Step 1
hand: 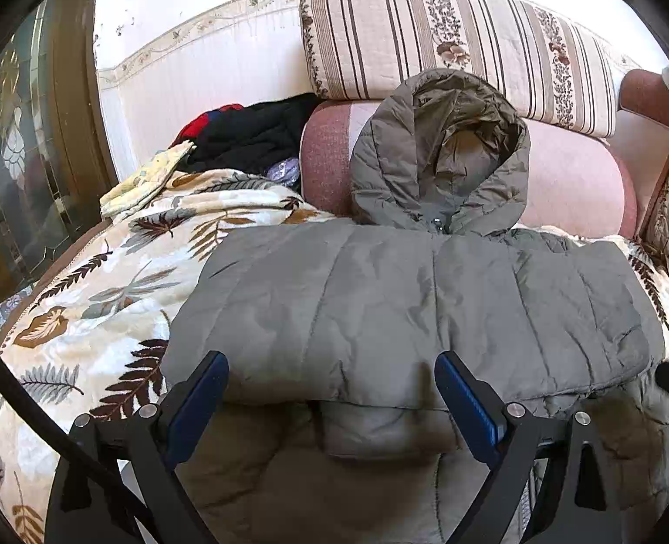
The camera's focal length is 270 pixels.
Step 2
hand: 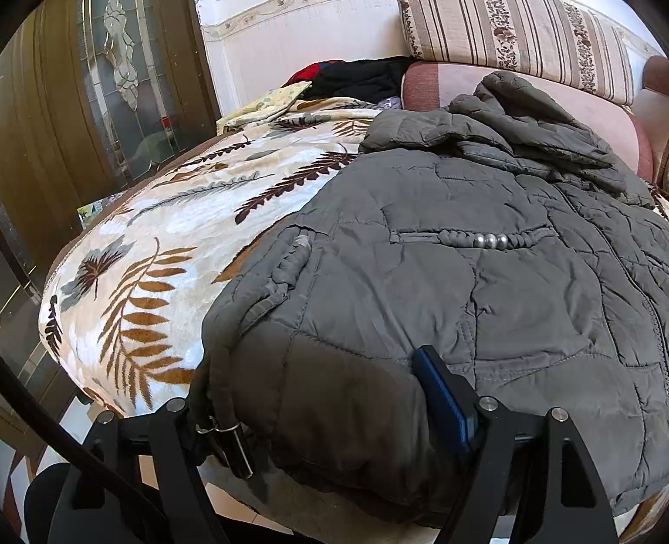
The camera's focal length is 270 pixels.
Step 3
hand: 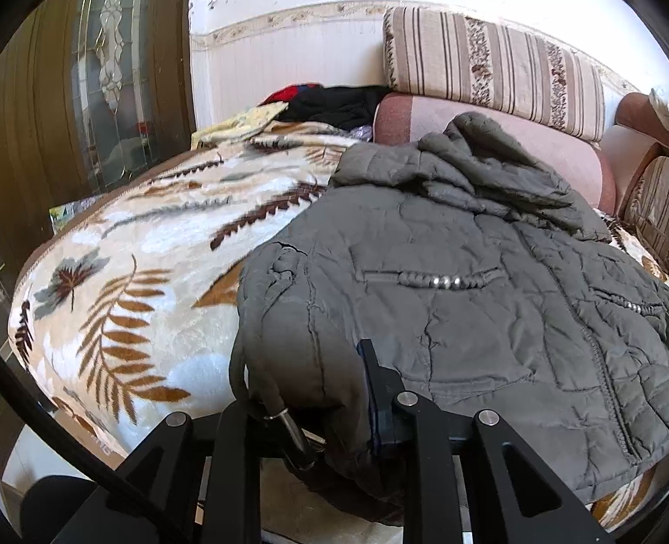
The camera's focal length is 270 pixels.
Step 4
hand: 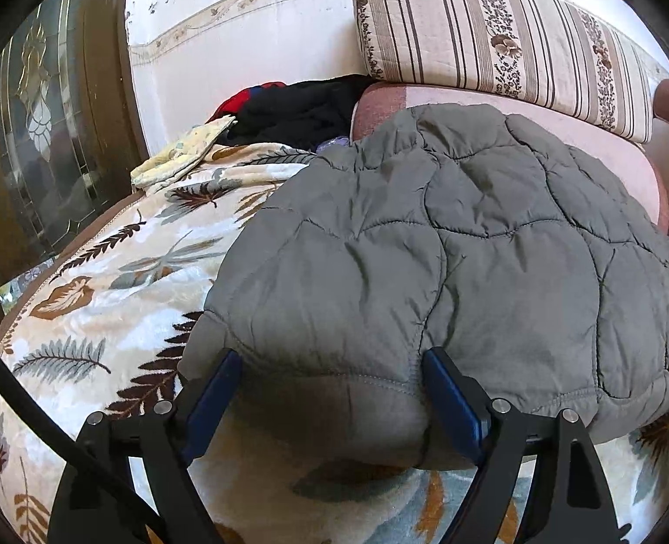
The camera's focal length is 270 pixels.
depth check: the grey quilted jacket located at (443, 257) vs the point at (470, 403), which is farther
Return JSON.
{"result": "grey quilted jacket located at (443, 257)"}

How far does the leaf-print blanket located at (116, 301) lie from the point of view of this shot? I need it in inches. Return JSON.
{"result_in": 8.9}

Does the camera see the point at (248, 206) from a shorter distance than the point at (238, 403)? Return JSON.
{"result": false}

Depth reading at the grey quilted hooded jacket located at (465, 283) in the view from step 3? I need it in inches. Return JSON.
{"result_in": 7.5}

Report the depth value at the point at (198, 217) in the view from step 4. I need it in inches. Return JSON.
{"result_in": 14.4}

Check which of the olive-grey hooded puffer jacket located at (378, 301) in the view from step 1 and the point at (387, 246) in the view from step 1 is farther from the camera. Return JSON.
{"result": "point at (387, 246) in the view from step 1"}

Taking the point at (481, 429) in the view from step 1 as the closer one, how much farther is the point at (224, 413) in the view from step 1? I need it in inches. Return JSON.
{"result_in": 3.0}

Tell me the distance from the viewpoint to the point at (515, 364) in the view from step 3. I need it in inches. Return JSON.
{"result_in": 5.0}

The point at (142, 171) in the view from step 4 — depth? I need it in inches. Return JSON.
{"result_in": 21.9}

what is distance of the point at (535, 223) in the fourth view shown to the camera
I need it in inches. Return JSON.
{"result_in": 4.8}

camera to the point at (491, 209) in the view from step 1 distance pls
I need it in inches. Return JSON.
{"result_in": 12.0}

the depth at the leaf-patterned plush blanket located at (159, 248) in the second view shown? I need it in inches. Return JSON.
{"result_in": 9.5}

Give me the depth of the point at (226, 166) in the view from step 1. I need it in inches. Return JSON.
{"result_in": 19.8}

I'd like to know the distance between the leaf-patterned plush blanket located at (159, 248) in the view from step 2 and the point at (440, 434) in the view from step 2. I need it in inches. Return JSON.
{"result_in": 11.4}

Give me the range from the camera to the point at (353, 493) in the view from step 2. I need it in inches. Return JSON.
{"result_in": 3.4}

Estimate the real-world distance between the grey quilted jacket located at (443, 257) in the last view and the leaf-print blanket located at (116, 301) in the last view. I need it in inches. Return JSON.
{"result_in": 12.4}

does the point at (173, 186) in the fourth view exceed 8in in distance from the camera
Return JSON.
{"result": true}

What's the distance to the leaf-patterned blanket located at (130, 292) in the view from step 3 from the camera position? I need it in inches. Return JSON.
{"result_in": 7.9}

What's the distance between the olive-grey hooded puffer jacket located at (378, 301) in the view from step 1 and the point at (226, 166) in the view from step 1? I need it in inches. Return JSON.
{"result_in": 19.4}

